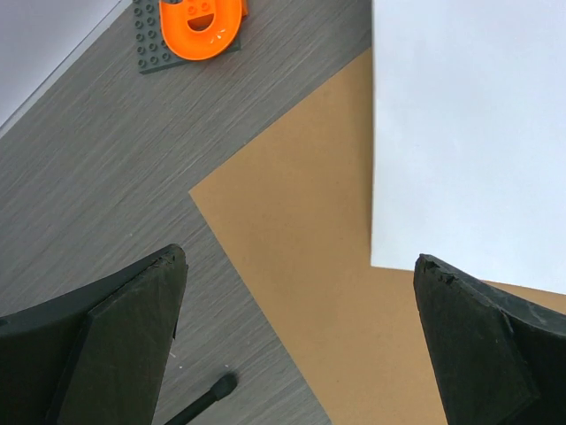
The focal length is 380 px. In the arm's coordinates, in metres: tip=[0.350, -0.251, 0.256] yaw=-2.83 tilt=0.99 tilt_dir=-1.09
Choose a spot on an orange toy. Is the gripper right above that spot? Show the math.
Orange toy: at (199, 22)
Where the gripper would land: (362, 255)
Offset right in the image ≈ -0.169 m
Offset up in the image ≈ 0.251 m
Image right, in the arm's axes = (cos(yaw), sin(yaw)) = (cos(-2.83), sin(-2.83)) = (-0.952, -0.307)
Image up, in the arm's axes = (-sin(yaw), cos(yaw)) = (0.307, -0.952)
Move = offset right * image right + offset up * image up = -0.169 * (-0.952, -0.307) + 0.251 * (0.307, -0.952) = (0.238, -0.187) m
New position = tip + move = (0.350, -0.251) + (0.238, -0.187) = (0.588, -0.438) m
Distance to move = sqrt(0.238^2 + (-0.187)^2) = 0.303 m
Lined up (within 0.02 m)? 0.303 >= 0.02, so no
